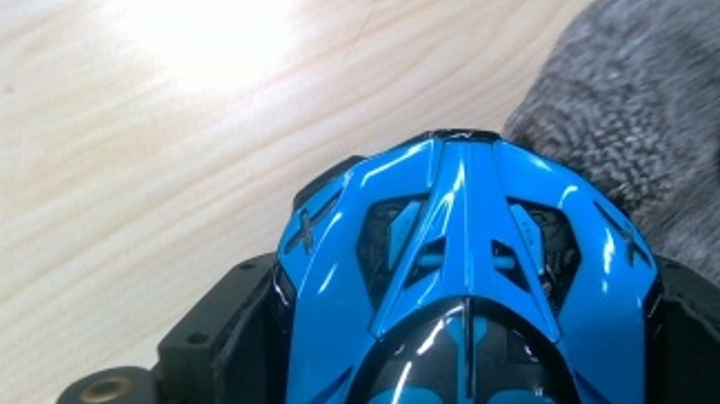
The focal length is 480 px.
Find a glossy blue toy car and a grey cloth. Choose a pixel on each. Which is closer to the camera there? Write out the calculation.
Glossy blue toy car: at (467, 274), depth ≈ 7.2 cm
Grey cloth: at (672, 63), depth ≈ 11.4 cm
Compare the depths: 7.2 < 11.4
Answer: glossy blue toy car
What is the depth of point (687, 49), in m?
0.115
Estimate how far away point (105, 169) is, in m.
0.217
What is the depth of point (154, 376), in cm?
6.6
